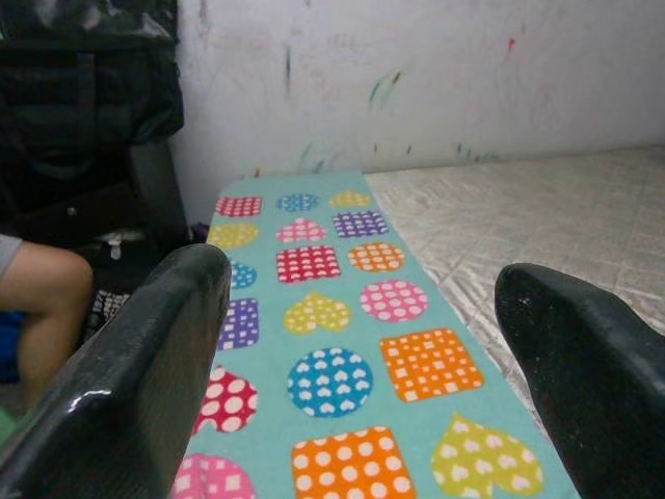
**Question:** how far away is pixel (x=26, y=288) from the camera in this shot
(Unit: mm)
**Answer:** Approximately 796 mm.

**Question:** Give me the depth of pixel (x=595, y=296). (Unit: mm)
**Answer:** Approximately 74 mm.

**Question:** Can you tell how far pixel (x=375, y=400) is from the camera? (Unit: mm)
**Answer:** Approximately 585 mm.

